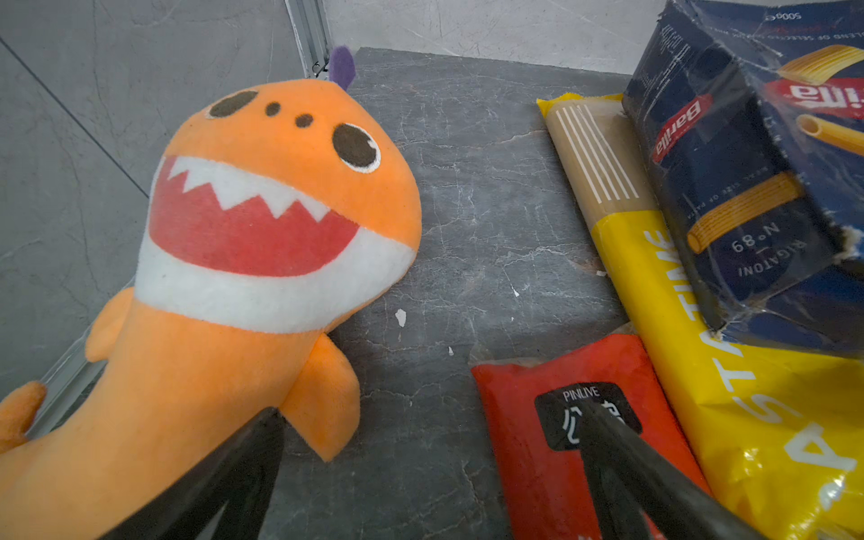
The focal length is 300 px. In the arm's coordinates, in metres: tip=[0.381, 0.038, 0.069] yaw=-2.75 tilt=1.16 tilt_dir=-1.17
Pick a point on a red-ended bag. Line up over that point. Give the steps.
Red-ended bag: at (538, 421)
Where the gripper would land: (431, 460)
Gap right in the picture ≈ 0.044 m
Gap up in the picture ≈ 0.009 m
Picture right, in the arm's axes = (cos(yaw), sin(yaw)) = (cos(-2.75), sin(-2.75)) = (-0.924, -0.382)
Picture up, in the arm's axes = (-sin(yaw), cos(yaw)) = (0.382, -0.924)
Move = gap right × picture right + gap up × picture up = 0.044 × (-0.924, -0.382) + 0.009 × (0.382, -0.924) = (-0.037, -0.025) m
Target = tip + move = (0.381, 0.038) + (-0.037, -0.025) = (0.344, 0.013) m
Distance to move = √((-0.037)² + (-0.025)²) = 0.045 m
Lined up to begin with (within 0.02 m)? 0.045 ≥ 0.02, so no
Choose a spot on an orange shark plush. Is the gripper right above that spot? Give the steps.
Orange shark plush: at (243, 234)
Where the gripper would land: (431, 460)
Gap right in the picture ≈ -0.064 m
Gap up in the picture ≈ 0.052 m
Picture right, in the arm's axes = (cos(yaw), sin(yaw)) = (cos(-2.75), sin(-2.75)) = (-0.924, -0.382)
Picture up, in the arm's axes = (-sin(yaw), cos(yaw)) = (0.382, -0.924)
Move = gap right × picture right + gap up × picture up = -0.064 × (-0.924, -0.382) + 0.052 × (0.382, -0.924) = (0.079, -0.024) m
Target = tip + move = (0.381, 0.038) + (0.079, -0.024) = (0.460, 0.014) m
Distance to move = √(0.079² + (-0.024)²) = 0.083 m
Lined up (within 0.02 m)? 0.083 ≥ 0.02, so no
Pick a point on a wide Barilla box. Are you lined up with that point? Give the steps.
Wide Barilla box: at (748, 187)
Where the gripper would land: (431, 460)
Gap right in the picture ≈ 0.134 m
Gap up in the picture ≈ 0.079 m
Picture right, in the arm's axes = (cos(yaw), sin(yaw)) = (cos(-2.75), sin(-2.75)) = (-0.924, -0.382)
Picture up, in the arm's axes = (-sin(yaw), cos(yaw)) = (0.382, -0.924)
Move = gap right × picture right + gap up × picture up = 0.134 × (-0.924, -0.382) + 0.079 × (0.382, -0.924) = (-0.094, -0.124) m
Target = tip + move = (0.381, 0.038) + (-0.094, -0.124) = (0.287, -0.086) m
Distance to move = √((-0.094)² + (-0.124)²) = 0.156 m
Lined up (within 0.02 m)? 0.156 ≥ 0.02, so no
